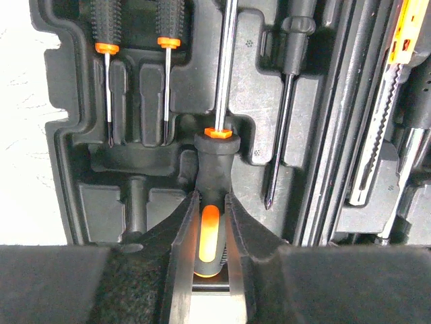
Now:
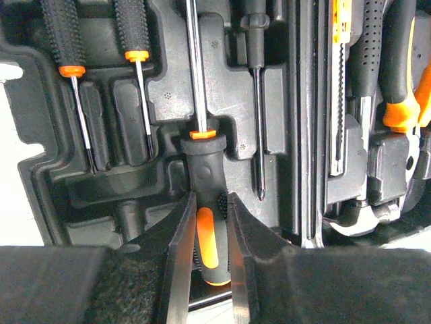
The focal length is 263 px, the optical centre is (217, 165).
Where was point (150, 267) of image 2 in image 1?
on the gripper
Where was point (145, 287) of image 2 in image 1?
on the gripper
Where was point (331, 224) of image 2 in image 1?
hidden
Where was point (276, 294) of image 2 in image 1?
on the gripper
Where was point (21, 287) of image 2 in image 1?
on the gripper
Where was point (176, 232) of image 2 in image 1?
on the gripper
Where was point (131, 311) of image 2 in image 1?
on the gripper
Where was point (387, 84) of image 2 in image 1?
out of view
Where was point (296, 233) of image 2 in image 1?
hidden
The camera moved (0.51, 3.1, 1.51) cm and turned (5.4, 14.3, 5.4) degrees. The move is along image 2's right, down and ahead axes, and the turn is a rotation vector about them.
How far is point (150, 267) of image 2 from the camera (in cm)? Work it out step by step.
Match in image 1: it moves with the camera, so can't triangulate
Estimated depth ≈ 4.3 cm
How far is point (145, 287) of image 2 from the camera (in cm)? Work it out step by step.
Match in image 1: it moves with the camera, so can't triangulate
Estimated depth ≈ 4.8 cm
